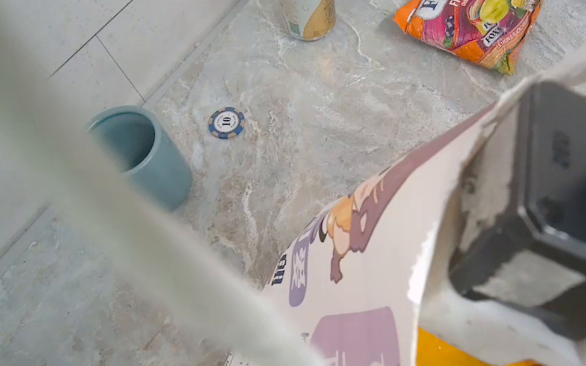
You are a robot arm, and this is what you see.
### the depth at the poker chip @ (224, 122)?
50.9 cm.

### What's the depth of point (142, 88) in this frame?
56.6 cm.

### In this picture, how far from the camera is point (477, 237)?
7.2 cm.

